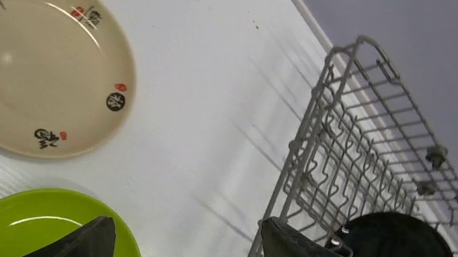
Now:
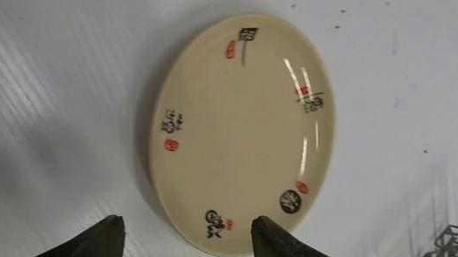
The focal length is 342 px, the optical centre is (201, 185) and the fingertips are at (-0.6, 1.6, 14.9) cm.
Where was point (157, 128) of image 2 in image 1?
out of view
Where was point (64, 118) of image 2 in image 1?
out of view
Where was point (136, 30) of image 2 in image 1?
out of view
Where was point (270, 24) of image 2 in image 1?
out of view
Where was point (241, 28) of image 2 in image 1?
out of view
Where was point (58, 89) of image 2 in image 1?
out of view
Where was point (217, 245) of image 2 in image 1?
[54, 152]
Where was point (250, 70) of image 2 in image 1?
[14, 11]
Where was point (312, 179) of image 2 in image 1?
[127, 78]
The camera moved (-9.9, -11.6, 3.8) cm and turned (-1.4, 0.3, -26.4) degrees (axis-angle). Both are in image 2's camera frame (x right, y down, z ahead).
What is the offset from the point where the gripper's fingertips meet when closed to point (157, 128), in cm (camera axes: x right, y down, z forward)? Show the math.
Match in image 1: out of view, so can't triangulate
Estimated depth ≈ 17.9 cm
Right of the camera = (x - centre x) × depth / focal length = (157 - 201) × 17.9 / 342 = -2.3 cm
Down from the camera = (y - centre y) × depth / focal length = (128 - 185) × 17.9 / 342 = -3.0 cm
From the fingertips = (right, down, depth) - fingertips = (-2.3, -3.0, 17.9) - (-0.6, 1.6, 14.9) = (-1.7, -4.6, 3.0) cm
If I closed now, would that point be between the fingertips? no
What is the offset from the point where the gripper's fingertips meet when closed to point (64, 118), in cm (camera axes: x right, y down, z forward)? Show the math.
Match in image 1: out of view, so can't triangulate
Estimated depth ≈ 15.9 cm
Right of the camera = (x - centre x) × depth / focal length = (64 - 201) × 15.9 / 342 = -6.4 cm
Down from the camera = (y - centre y) × depth / focal length = (118 - 185) × 15.9 / 342 = -3.1 cm
From the fingertips = (right, down, depth) - fingertips = (-6.4, -3.1, 15.9) - (-0.6, 1.6, 14.9) = (-5.8, -4.7, 1.0) cm
If I closed now, would that point be between the fingertips? no
